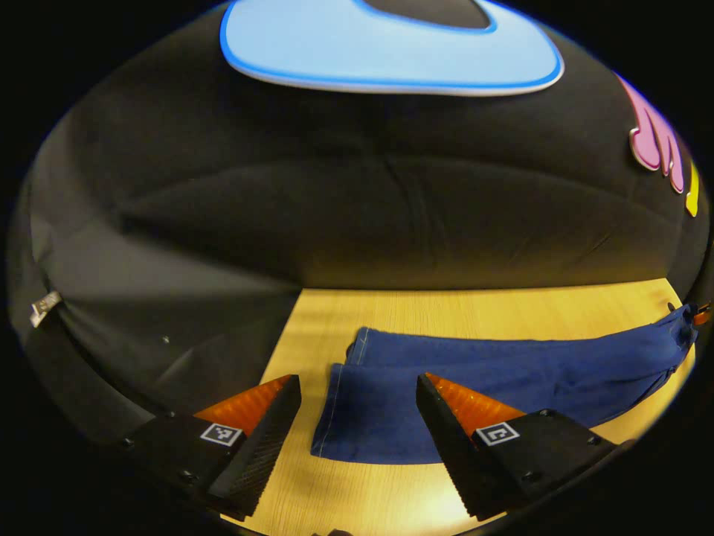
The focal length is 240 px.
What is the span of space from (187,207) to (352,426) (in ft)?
1.231

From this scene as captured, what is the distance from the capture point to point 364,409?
10.23 inches

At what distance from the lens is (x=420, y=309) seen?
1.313 feet

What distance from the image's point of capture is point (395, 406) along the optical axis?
26.0cm

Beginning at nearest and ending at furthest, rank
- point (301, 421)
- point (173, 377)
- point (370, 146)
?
point (370, 146)
point (301, 421)
point (173, 377)

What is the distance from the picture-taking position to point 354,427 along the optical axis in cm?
23.7

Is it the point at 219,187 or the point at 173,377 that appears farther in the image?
the point at 173,377

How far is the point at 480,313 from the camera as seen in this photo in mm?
371

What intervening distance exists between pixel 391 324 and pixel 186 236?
0.361 m

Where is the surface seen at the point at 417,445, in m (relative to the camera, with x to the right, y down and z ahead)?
(0.072, 0.240, 0.202)

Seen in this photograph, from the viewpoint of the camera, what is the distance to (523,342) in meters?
0.299

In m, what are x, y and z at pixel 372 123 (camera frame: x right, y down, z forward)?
(0.011, -0.128, 0.154)

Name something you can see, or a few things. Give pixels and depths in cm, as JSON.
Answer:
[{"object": "wooden table", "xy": [480, 313], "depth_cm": 37.2}, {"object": "black cloth wall", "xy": [361, 208], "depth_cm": 24.2}]

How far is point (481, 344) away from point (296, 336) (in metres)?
0.303

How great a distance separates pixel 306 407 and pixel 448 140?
1.253 ft

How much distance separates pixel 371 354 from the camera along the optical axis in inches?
13.06

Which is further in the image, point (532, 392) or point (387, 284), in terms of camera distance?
point (387, 284)

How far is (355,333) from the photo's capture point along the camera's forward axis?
37.6 cm
